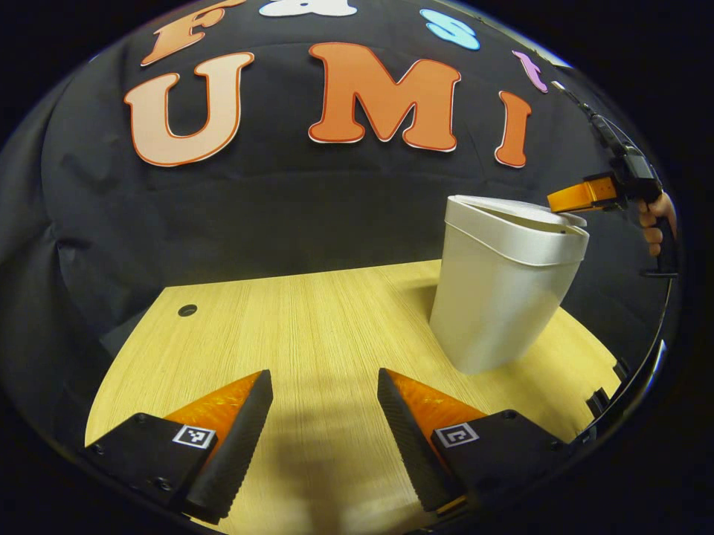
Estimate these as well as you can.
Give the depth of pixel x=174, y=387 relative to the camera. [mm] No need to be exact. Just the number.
267
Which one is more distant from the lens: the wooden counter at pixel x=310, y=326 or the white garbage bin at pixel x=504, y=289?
wooden counter
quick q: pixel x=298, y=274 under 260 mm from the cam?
No
